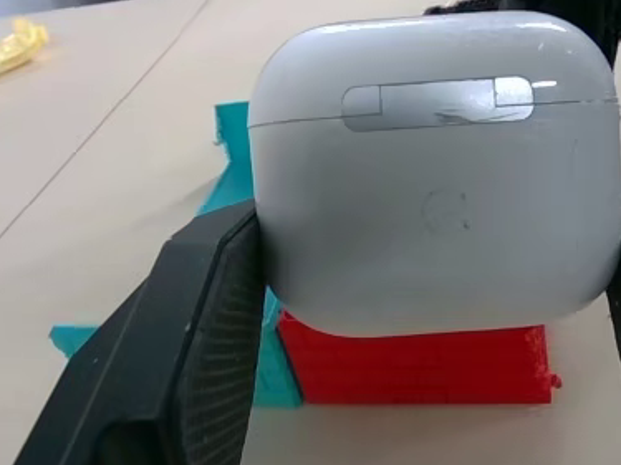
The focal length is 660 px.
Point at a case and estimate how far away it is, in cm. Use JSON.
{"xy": [442, 169], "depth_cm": 8.6}
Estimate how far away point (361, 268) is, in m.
0.088
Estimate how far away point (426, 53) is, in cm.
8.6
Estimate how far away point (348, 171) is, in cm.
8.7
